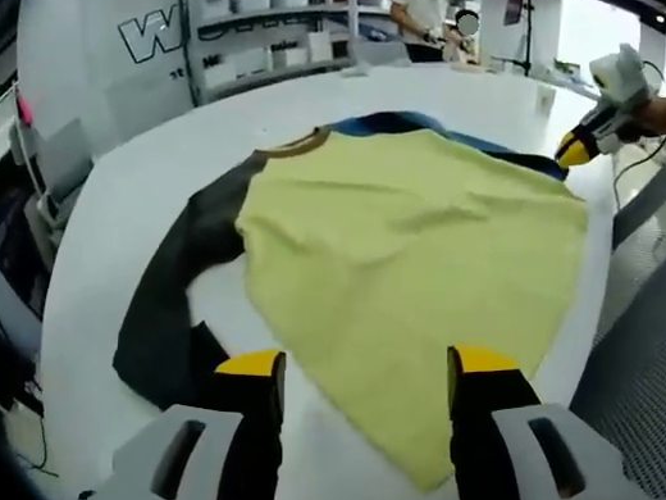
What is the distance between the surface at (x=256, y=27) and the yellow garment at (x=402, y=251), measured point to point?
295 cm
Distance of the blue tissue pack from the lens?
I don't see any blue tissue pack in this image.
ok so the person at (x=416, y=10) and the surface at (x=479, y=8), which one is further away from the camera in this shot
The surface at (x=479, y=8), by depth.
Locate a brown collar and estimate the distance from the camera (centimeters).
(x=297, y=146), 39 cm
